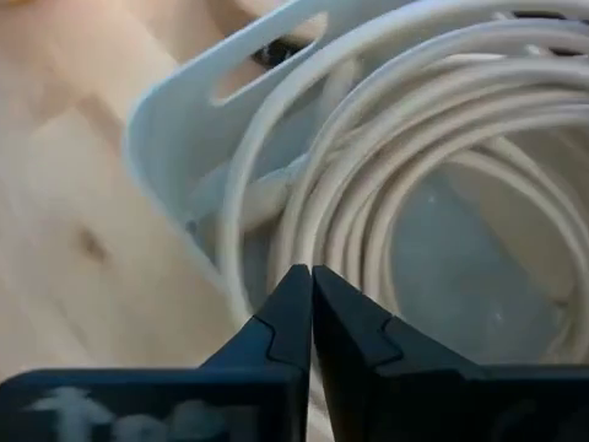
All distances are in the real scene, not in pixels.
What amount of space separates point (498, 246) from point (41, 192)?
0.233 m

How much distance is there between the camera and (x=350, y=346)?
0.071m

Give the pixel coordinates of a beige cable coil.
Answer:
(480,136)

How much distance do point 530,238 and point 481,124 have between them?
3.34 inches

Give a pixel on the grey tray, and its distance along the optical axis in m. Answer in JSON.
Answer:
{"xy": [187, 136], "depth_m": 0.152}

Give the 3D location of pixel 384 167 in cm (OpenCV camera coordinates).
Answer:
(3.2, -1.9, 14.4)

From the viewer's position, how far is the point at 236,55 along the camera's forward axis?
0.140 meters

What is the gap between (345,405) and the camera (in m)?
0.081

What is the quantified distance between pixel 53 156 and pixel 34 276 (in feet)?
0.199

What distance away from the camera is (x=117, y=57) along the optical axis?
0.214 m

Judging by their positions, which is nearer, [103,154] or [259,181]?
[259,181]

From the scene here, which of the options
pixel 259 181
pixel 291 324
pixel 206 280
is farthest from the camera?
pixel 206 280

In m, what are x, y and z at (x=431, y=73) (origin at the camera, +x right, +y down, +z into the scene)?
(0.048, -0.052, 0.141)

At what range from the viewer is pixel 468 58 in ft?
0.459

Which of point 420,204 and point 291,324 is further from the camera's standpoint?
point 420,204

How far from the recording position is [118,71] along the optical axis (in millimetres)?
212

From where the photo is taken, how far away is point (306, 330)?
0.232ft

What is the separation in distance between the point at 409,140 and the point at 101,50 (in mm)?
175

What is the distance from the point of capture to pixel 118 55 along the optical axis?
0.702 feet
